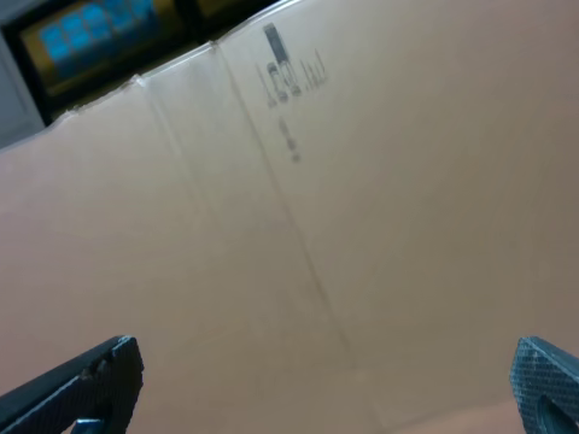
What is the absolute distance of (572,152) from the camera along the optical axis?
59.0 centimetres

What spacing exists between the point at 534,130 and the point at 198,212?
58.2 centimetres

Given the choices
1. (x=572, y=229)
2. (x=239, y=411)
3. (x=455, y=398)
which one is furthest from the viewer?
(x=239, y=411)

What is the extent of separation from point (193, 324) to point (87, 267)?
22.8 cm

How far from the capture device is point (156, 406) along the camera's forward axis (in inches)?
30.69

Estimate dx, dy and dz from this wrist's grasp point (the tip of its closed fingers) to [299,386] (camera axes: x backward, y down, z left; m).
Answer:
(-0.629, 0.279, -0.013)

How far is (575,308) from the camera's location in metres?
0.619

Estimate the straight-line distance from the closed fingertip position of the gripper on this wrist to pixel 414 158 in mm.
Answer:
591

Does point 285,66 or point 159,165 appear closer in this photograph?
point 285,66

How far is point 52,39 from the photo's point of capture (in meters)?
2.781

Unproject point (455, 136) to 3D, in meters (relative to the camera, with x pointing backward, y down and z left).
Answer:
(-0.619, -0.131, -0.272)

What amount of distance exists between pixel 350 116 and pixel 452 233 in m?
0.261

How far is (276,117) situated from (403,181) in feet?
0.783

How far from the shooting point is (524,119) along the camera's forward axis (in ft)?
1.958

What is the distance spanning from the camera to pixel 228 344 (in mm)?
736

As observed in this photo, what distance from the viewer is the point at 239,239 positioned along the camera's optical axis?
2.312 feet

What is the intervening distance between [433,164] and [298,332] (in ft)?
1.239

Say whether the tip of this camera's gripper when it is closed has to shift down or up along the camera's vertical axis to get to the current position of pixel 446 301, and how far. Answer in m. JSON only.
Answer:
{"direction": "down", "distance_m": 0.112}

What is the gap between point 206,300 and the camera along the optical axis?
732 millimetres

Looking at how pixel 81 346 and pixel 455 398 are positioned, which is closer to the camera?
pixel 455 398

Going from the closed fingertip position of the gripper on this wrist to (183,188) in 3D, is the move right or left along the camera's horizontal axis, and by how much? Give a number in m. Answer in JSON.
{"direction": "left", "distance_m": 0.192}

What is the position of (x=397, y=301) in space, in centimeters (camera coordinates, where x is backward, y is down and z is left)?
(-67.1, 14.8, -18.9)

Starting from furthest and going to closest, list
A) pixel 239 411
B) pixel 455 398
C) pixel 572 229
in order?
pixel 239 411
pixel 455 398
pixel 572 229

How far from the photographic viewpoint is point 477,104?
1.989 feet

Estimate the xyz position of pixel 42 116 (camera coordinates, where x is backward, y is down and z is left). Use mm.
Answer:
(-2820, -695, 1693)

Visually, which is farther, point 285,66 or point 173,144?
point 173,144

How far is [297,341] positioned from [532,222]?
45.5 cm
